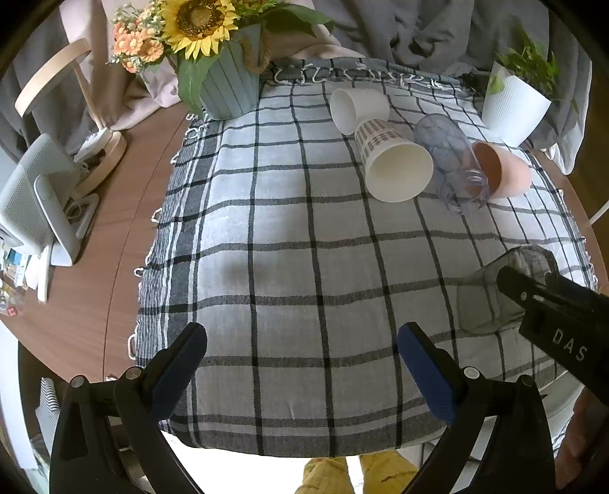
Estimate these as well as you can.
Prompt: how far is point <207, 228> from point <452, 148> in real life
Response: I get 27.8 cm.

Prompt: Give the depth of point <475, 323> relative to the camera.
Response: Looks like 16.5 cm.

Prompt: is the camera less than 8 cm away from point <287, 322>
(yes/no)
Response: No.

